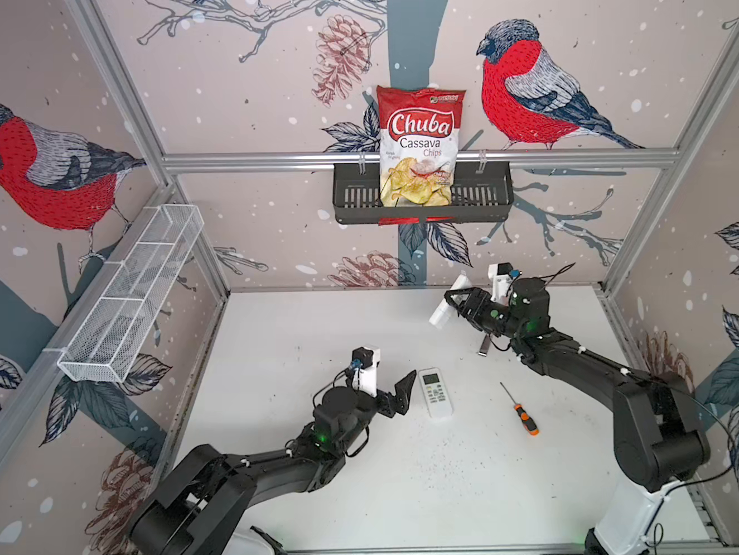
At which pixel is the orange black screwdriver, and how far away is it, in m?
(529, 425), 0.923 m
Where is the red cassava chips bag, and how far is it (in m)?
(419, 129), 0.843 m
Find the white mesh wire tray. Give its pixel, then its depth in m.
(104, 349), 0.709 m
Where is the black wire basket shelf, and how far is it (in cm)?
(483, 192), 96.5 cm
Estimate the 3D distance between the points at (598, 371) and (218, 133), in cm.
91.8
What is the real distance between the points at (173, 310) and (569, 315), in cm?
108.1
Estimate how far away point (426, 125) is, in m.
0.842
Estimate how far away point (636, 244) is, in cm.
113.8
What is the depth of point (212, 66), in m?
0.821
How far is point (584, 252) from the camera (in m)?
1.195
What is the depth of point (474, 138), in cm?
94.9
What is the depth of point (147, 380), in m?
0.923
